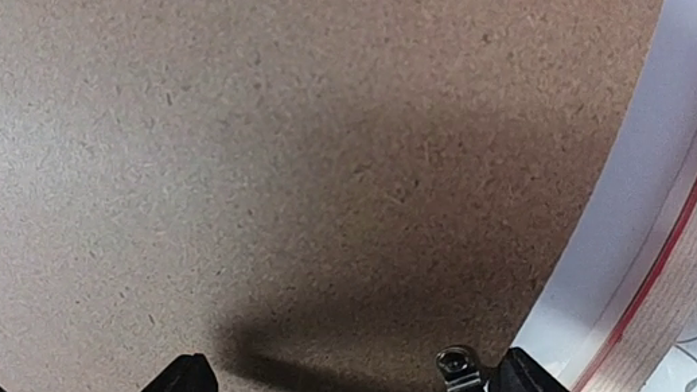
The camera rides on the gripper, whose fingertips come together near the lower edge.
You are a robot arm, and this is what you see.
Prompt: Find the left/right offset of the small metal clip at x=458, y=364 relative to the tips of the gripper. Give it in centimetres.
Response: From here, 2.2cm right.

